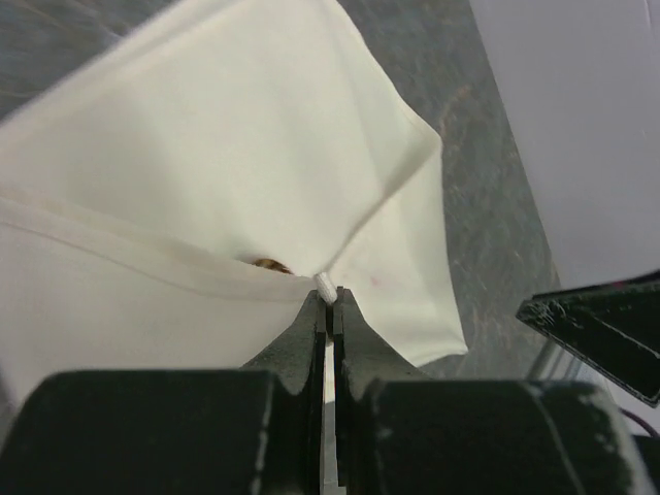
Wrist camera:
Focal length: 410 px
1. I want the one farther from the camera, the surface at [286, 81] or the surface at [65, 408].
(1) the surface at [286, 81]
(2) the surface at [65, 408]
1
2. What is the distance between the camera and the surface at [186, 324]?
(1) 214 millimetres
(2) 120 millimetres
1
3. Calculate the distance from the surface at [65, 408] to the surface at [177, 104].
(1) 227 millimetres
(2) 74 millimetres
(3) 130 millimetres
1
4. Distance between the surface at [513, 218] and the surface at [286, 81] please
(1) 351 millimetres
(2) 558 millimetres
1
